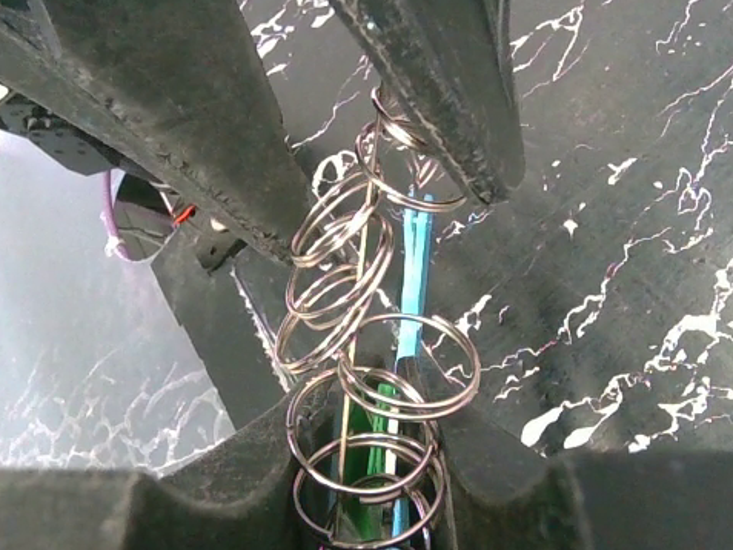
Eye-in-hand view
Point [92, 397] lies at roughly 47.3 cm from the camera.
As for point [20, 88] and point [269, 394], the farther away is point [269, 394].
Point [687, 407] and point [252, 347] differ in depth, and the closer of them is point [687, 407].
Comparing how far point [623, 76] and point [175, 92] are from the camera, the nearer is point [175, 92].
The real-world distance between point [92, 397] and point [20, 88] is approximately 42.0 cm.
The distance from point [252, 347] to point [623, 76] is 26.3 cm.
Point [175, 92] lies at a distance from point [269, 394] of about 28.2 cm.
